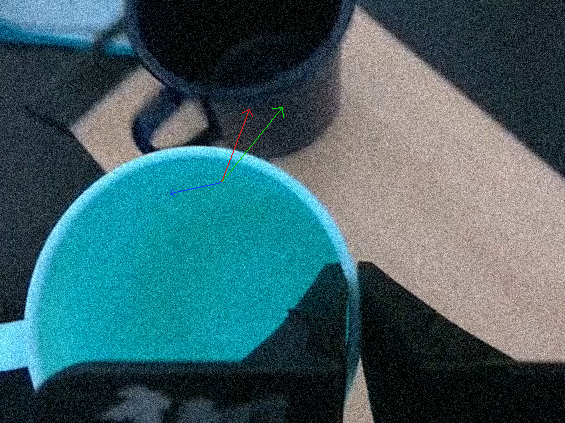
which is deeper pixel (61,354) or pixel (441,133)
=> It's pixel (441,133).
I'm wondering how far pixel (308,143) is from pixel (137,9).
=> Roughly 111 millimetres.
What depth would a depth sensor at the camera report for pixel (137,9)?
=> It's 174 millimetres away.
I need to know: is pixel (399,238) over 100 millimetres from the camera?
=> Yes.
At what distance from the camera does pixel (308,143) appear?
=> Approximately 237 millimetres.
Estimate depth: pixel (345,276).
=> It's 93 millimetres away.
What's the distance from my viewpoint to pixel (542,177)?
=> The depth is 221 millimetres.
